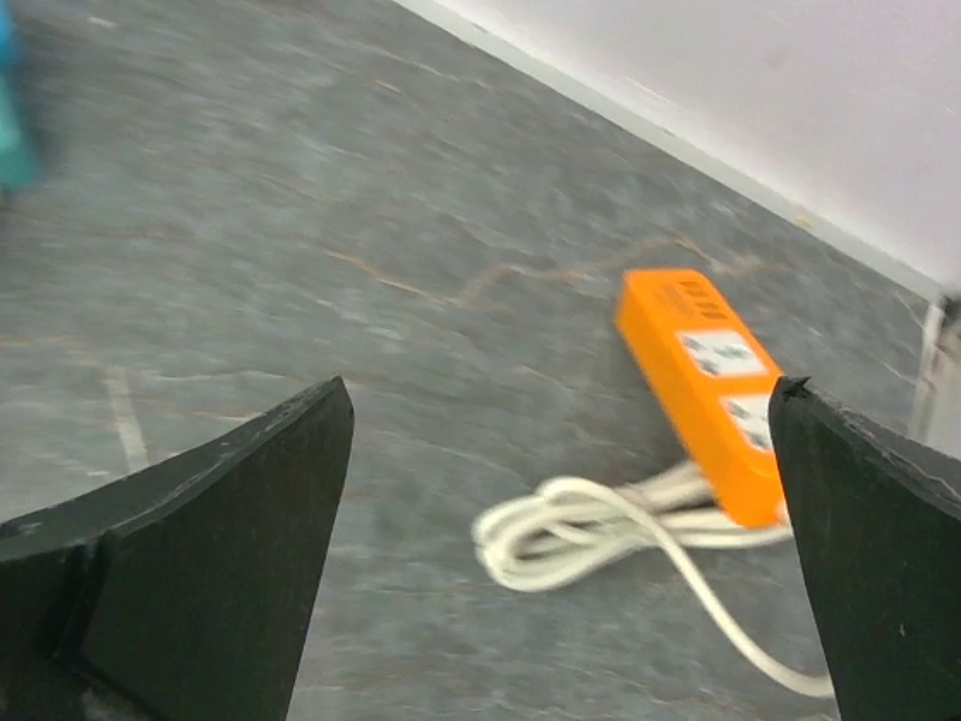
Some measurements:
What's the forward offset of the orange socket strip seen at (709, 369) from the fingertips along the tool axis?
Approx. 118 mm.
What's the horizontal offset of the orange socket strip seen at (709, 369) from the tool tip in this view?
Right by 68 mm.
